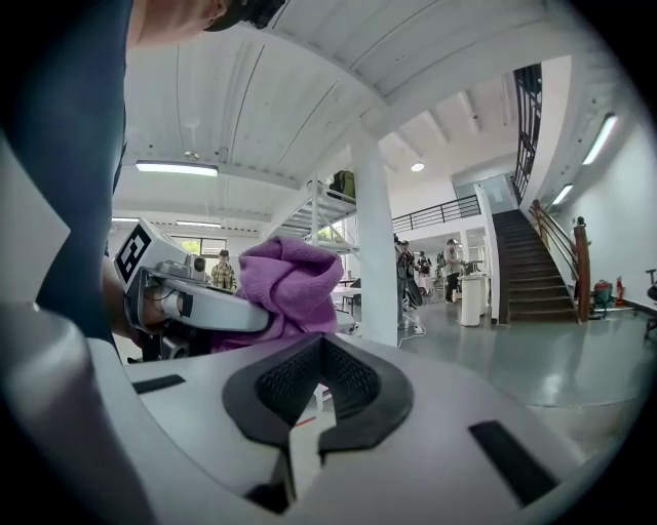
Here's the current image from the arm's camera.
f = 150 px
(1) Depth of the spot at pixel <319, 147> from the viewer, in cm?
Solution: It's about 185.3 cm away.
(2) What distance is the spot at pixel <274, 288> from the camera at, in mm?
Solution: 128 mm.
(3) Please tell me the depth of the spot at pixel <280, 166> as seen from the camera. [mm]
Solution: It's 2209 mm away.
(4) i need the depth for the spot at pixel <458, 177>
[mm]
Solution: Estimated at 4956 mm.
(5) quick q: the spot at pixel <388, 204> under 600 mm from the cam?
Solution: No.
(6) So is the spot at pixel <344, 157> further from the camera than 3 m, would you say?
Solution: No.
